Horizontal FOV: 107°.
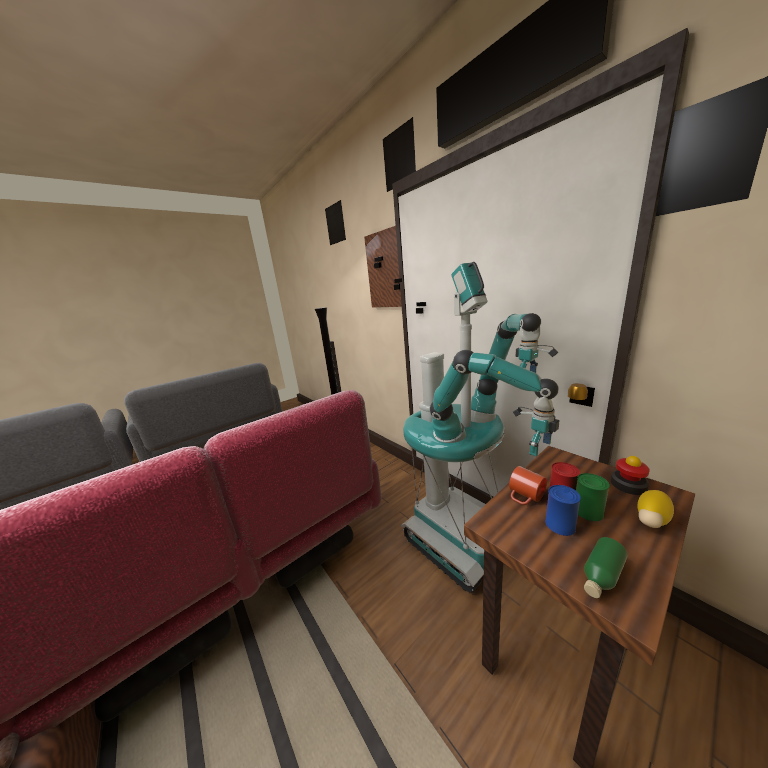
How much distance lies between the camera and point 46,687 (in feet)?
2.861

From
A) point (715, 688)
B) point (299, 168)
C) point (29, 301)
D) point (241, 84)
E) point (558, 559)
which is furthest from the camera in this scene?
point (29, 301)

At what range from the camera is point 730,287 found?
0.973 metres

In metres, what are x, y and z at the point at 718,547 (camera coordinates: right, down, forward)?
(1.406, 0.687, 1.182)

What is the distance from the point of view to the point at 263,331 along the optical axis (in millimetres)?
4923

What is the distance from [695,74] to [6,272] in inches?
221.54

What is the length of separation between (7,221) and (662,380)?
19.143 feet

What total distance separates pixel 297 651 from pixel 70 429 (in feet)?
7.741

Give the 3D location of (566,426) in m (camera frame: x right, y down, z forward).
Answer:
(0.968, 0.225, 1.491)

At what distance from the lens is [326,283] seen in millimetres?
3020

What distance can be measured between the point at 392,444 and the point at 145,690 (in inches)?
81.76

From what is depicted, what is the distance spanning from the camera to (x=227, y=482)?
1.128 m

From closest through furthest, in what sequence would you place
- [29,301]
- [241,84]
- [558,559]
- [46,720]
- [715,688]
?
1. [558,559]
2. [46,720]
3. [715,688]
4. [241,84]
5. [29,301]

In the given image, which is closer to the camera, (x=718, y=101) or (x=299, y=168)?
(x=718, y=101)

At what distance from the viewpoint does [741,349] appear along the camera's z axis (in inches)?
39.05

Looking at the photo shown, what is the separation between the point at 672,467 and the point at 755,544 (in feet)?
1.145

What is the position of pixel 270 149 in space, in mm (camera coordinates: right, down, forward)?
(-1021, -2110, 2530)

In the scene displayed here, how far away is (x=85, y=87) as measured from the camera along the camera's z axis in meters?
1.650

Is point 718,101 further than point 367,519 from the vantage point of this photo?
No

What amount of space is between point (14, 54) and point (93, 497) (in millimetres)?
2277

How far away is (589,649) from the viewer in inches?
48.96

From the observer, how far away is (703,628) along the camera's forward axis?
1.257m

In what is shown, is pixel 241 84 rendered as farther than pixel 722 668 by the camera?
Yes
